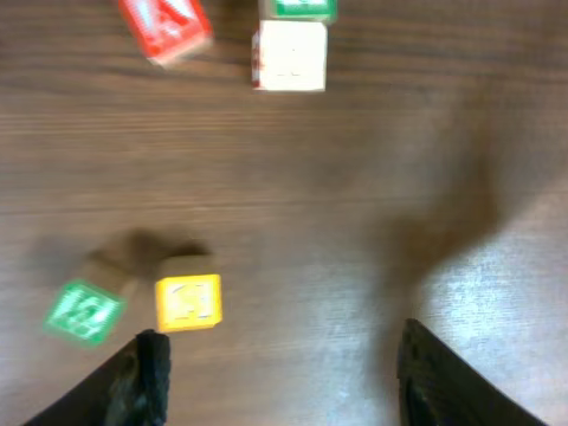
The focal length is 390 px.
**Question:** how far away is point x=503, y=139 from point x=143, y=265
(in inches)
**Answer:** Roughly 9.5 in.

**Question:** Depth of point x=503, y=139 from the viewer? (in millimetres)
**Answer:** Roughly 256 mm.

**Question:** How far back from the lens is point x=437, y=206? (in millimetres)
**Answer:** Roughly 257 mm.

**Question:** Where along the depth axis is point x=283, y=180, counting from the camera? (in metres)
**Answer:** Roughly 0.231 m.

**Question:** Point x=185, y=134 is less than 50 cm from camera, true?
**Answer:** Yes.

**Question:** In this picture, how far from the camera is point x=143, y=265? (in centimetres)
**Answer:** Roughly 22.6 cm.

